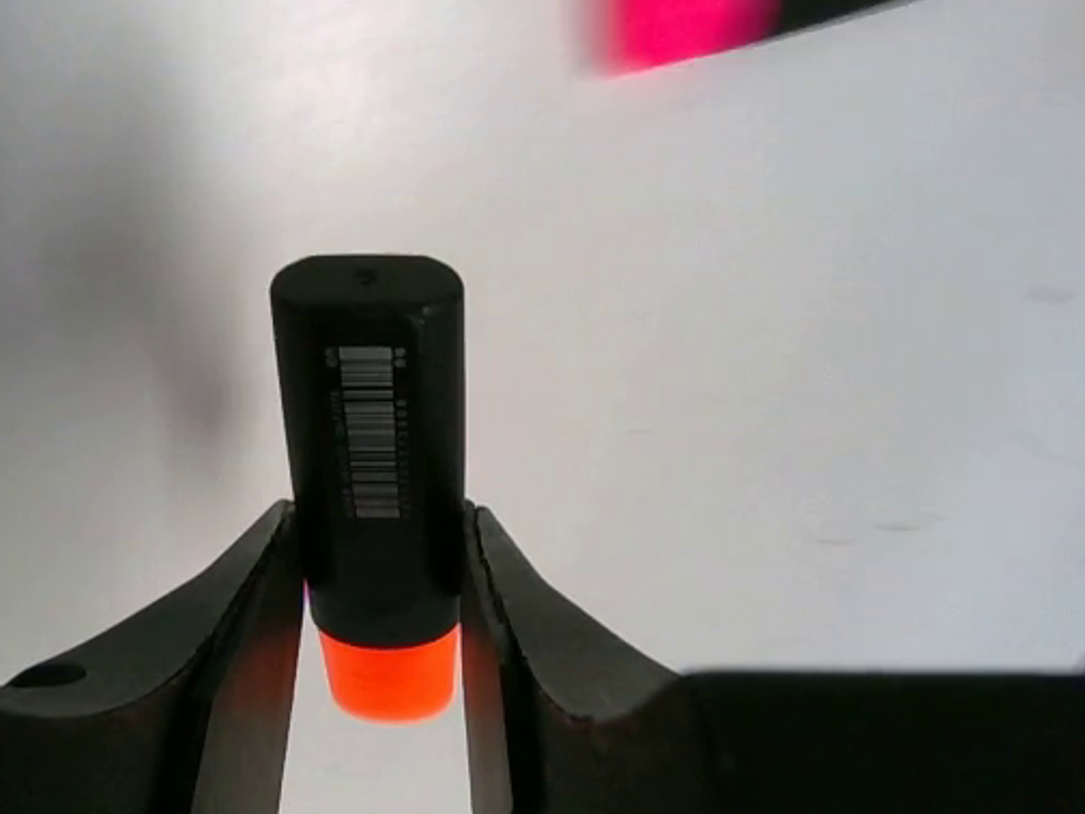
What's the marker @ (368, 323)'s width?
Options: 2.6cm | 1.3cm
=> 2.6cm
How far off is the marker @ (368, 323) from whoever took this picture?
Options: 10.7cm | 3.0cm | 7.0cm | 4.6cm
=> 10.7cm
